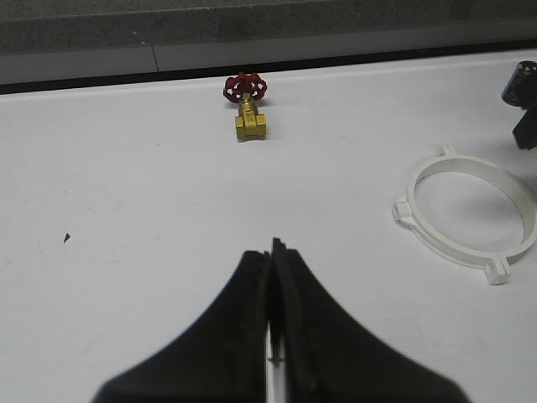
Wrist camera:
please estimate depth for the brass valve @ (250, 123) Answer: 45.8 cm
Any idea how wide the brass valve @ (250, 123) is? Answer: 2.8 cm
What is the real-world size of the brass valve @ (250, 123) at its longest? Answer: 5.5 cm
